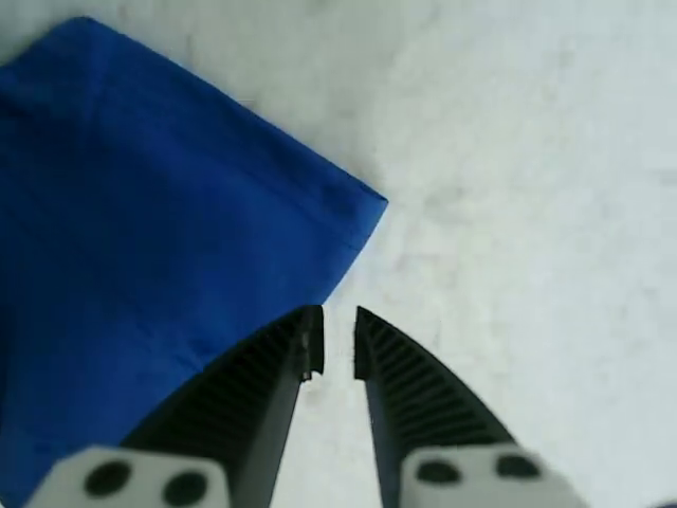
**From this vantage point, how far off is the surface at (13, 85)? Tell me briefly.**
About 14.5 cm from the camera.

**Who is nearer to the camera, the surface at (574, 40) or the surface at (410, 362)? Tell me briefly.**
It's the surface at (410, 362).

**What's the 3D distance the surface at (13, 85) to the surface at (628, 188)? Tell me briefly.**
I get 19.5 cm.

**Could you estimate how far the surface at (628, 188) is from the camera? Tell me briefly.**
15.4 cm.

**Estimate the true distance between the surface at (162, 309) and the surface at (57, 359). Tell me briefly.**
About 5.0 cm apart.

**Which is nearest the camera out of the surface at (477, 433) and the surface at (162, 309)? Tell me briefly.**
The surface at (477, 433) is in front.

**How distant is the surface at (477, 433) from the surface at (410, 362)? Tell me briefly.**
They're about 2.6 cm apart.

**is the surface at (57, 359) closer than 40 cm to the camera
Reply YES or NO.**
YES

